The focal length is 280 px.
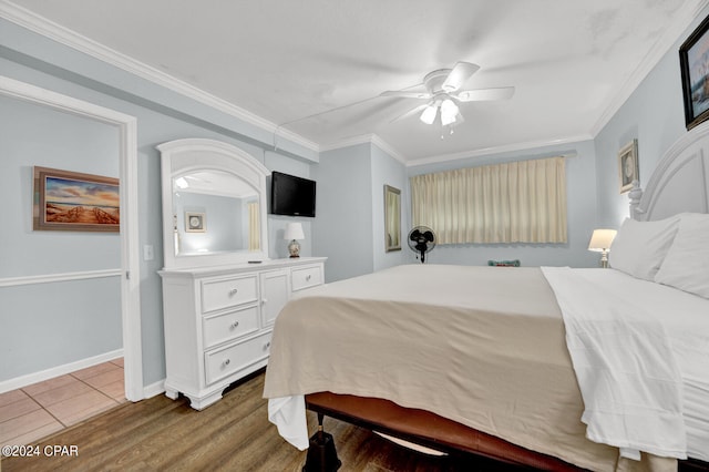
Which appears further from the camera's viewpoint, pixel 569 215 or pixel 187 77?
pixel 569 215

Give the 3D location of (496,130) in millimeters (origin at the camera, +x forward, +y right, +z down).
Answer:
(3496, 1749, -1300)

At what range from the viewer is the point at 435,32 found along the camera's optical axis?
1.79m

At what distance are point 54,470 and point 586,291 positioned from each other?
2.74 metres

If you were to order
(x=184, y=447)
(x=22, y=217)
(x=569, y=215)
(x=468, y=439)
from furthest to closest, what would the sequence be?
(x=569, y=215) > (x=22, y=217) > (x=184, y=447) > (x=468, y=439)

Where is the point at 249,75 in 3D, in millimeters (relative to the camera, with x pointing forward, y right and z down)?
(2254, -829, -1268)

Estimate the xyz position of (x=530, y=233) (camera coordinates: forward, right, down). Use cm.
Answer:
(402, 248, -4)

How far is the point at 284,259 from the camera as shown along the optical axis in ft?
10.7

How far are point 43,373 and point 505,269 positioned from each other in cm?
406

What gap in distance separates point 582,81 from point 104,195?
15.2 feet

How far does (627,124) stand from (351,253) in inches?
121

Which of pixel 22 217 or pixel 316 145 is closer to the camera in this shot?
pixel 22 217

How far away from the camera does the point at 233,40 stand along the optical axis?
1852 mm

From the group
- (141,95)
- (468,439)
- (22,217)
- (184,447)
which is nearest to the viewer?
(468,439)

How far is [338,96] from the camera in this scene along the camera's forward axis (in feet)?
8.57

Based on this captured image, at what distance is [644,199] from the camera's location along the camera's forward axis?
2207 millimetres

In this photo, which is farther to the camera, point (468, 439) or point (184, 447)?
point (184, 447)

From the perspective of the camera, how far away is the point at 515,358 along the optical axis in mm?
1010

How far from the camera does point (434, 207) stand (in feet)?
15.2

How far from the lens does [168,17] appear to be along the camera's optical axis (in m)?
1.64

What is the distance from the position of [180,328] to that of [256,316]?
56cm

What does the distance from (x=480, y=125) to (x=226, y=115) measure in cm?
278

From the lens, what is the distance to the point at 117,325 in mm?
2955
